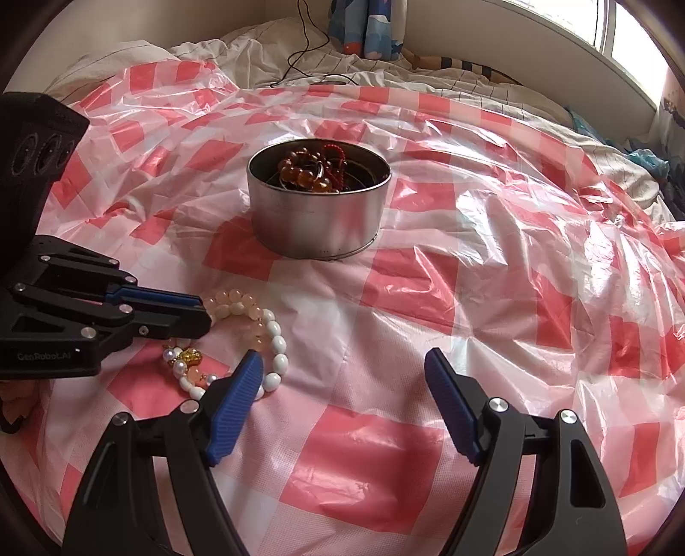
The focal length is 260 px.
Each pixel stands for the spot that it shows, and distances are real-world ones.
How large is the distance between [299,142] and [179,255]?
0.130 meters

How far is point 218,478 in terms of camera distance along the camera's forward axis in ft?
0.264

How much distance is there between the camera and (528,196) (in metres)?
0.244

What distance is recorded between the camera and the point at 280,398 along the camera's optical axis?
115mm

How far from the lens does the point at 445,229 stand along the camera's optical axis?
0.184m

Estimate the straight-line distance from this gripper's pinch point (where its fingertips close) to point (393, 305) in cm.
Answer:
4.1

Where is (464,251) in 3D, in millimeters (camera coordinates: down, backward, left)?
(-25, -166, -83)

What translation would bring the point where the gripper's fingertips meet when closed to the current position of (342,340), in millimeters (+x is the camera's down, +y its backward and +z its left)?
(-9, -5, 2)

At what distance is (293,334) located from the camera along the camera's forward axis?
0.136 meters

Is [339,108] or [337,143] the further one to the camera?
[339,108]

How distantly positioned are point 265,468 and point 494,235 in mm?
201

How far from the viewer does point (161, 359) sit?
0.119 metres

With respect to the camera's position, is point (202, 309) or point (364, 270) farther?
point (364, 270)

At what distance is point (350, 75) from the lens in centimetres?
50.8

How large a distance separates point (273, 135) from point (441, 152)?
198 millimetres

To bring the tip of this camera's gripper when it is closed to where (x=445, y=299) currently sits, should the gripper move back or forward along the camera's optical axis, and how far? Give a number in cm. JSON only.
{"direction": "forward", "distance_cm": 2.0}

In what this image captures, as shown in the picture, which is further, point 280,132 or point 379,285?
point 280,132

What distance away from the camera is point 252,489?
7.5cm

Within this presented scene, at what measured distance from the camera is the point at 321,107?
0.330m

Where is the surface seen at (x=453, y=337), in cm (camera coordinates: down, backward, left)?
(2.8, -13.7, -6.1)

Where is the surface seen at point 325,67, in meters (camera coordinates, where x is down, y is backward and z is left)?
(-0.620, -0.548, 0.051)

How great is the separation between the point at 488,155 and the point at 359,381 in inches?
14.02

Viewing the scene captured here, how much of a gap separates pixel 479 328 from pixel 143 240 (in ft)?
0.846

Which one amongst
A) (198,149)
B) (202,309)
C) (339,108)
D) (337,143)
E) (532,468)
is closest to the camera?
(532,468)

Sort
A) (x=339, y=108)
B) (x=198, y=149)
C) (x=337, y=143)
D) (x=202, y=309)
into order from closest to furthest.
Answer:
(x=202, y=309), (x=337, y=143), (x=198, y=149), (x=339, y=108)

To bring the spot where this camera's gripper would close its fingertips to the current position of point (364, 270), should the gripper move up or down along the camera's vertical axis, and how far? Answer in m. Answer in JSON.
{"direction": "up", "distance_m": 0.046}

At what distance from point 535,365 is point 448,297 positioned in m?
0.069
